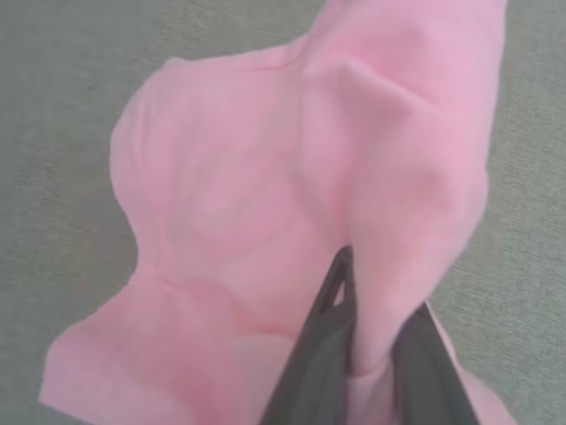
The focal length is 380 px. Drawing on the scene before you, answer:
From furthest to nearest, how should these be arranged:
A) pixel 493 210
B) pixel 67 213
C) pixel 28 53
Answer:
pixel 28 53 → pixel 67 213 → pixel 493 210

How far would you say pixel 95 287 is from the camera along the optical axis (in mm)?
206

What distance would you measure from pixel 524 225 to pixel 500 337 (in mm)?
63

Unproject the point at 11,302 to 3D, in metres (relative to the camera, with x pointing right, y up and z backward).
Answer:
(-0.131, -0.044, -0.209)

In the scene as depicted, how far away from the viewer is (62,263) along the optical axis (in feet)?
0.687

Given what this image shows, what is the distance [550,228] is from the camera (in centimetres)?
18.9

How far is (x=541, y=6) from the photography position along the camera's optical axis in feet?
0.725

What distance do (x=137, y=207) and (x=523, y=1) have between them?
0.258m

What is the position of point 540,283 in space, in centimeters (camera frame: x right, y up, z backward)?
(13.9, -3.9, -18.4)

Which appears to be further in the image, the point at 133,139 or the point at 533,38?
the point at 533,38

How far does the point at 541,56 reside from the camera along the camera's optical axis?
212mm

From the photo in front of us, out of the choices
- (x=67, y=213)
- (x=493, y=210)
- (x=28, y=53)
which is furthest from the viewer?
(x=28, y=53)

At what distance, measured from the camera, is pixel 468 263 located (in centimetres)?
18.8

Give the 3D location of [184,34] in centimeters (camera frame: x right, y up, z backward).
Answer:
(-5.4, 10.0, -22.9)

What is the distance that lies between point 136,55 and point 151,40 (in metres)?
0.012

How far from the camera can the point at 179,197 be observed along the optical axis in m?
0.166

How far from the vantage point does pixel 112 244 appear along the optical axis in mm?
208

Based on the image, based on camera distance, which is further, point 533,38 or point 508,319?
point 533,38

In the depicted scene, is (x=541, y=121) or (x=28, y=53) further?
(x=28, y=53)

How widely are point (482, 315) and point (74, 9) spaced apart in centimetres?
28.3

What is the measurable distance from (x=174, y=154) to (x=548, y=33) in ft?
0.769

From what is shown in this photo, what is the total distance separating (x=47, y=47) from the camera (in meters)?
0.234

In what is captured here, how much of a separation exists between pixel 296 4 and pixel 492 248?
181 mm
